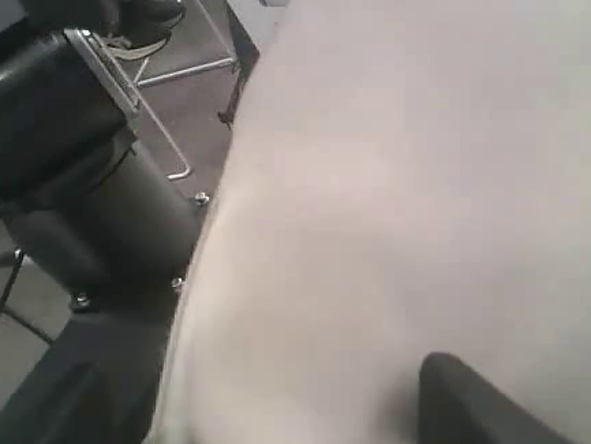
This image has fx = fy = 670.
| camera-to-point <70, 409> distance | 9.7 centimeters |
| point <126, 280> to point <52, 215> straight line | 6.7 centimeters |
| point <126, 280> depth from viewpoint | 43.8 centimeters |
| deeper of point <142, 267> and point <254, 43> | point <254, 43> |
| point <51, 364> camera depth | 43.9 centimeters |
